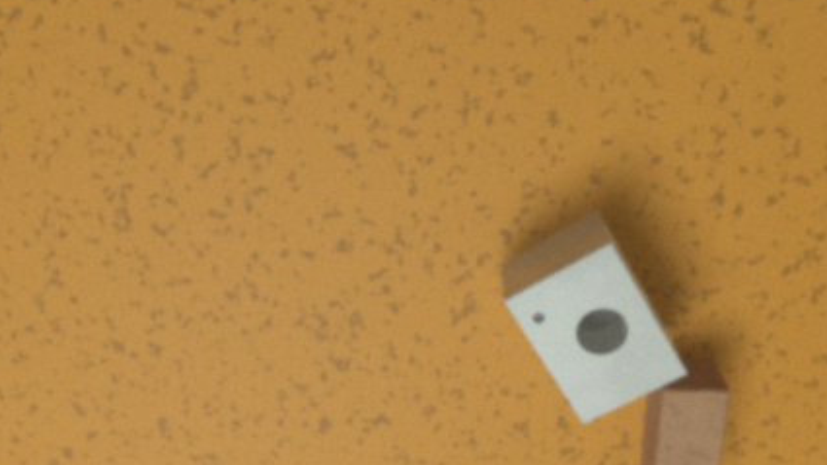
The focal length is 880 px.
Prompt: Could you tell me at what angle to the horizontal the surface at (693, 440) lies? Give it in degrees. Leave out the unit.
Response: 0

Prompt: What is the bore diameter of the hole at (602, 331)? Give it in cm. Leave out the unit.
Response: 1.9

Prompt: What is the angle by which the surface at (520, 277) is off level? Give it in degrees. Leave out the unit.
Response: 90

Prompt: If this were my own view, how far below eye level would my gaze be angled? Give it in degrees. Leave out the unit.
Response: 70

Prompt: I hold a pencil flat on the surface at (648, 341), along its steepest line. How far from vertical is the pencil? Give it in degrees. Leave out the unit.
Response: 90

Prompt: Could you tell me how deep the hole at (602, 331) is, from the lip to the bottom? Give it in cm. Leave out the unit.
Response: 2.2

